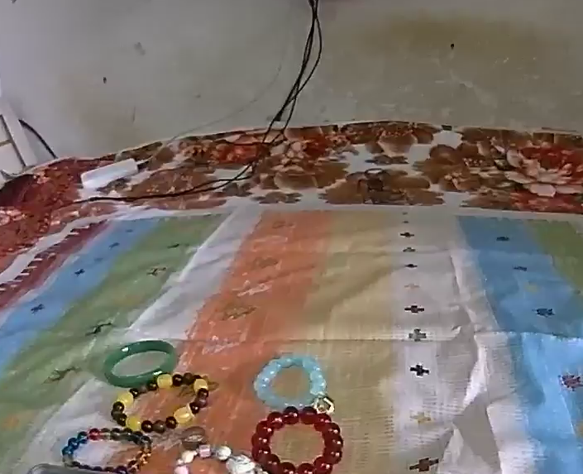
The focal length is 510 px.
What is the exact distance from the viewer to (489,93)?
1.10 metres

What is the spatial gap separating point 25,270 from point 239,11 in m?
0.78

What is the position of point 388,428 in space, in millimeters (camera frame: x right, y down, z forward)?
(72, 138, 348)

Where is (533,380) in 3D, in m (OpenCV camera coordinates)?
(0.206, 0.112, 0.382)

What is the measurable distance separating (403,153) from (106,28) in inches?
32.67

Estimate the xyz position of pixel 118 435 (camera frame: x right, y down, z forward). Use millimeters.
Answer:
(-134, 149, 354)

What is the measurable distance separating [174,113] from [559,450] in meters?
1.18

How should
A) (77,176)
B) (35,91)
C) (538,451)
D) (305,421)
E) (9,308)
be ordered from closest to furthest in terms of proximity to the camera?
(538,451), (305,421), (9,308), (77,176), (35,91)

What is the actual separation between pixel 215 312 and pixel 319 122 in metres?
0.77

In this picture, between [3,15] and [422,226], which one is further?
[3,15]

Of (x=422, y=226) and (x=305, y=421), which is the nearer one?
(x=305, y=421)

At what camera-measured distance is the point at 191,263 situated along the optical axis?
0.69 metres

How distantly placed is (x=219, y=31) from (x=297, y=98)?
0.833 ft

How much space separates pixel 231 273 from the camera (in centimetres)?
64.6

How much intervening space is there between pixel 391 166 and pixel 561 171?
0.36m

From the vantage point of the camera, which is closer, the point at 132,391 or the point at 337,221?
the point at 132,391

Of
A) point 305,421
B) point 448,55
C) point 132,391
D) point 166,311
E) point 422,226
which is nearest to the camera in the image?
point 305,421

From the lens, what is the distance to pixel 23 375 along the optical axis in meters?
0.44

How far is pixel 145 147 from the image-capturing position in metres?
1.28

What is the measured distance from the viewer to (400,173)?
100.8 cm

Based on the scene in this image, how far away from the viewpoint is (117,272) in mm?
684

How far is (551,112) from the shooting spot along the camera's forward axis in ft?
3.53

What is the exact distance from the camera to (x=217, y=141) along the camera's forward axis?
1240mm
